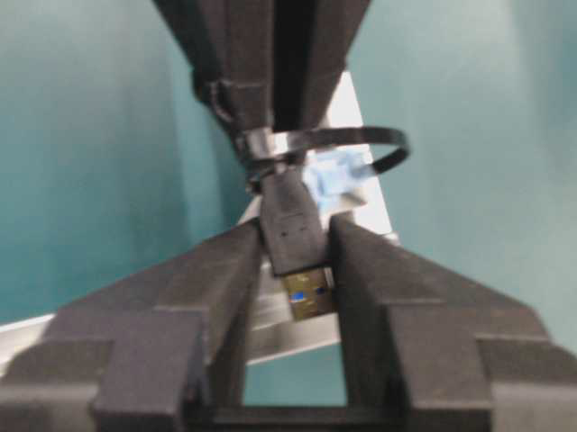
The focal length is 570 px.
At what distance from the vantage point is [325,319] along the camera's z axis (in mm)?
184

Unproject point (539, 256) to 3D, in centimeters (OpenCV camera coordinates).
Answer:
(10.1, 1.7, 22.1)

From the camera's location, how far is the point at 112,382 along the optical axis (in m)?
0.07

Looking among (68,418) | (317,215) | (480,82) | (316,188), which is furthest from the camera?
(480,82)

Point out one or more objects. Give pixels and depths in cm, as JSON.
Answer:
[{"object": "small black rectangular plug", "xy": [293, 229], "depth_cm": 15.3}]

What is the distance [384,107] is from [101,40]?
11.5cm

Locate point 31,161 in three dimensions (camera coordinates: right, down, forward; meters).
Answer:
(-0.093, -0.019, 0.215)

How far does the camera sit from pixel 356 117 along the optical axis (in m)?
0.19

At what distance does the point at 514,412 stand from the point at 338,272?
0.06m

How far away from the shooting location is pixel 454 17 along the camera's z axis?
0.778 ft

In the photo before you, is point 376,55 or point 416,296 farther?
point 376,55

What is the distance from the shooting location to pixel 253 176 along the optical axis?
0.514 feet

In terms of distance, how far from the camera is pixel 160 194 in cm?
21.7

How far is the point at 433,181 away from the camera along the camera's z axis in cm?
22.4

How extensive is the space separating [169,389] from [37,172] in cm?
16.6

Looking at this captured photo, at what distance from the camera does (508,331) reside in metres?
0.09

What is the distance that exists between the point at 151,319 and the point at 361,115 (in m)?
0.16

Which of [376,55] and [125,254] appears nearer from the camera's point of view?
[125,254]
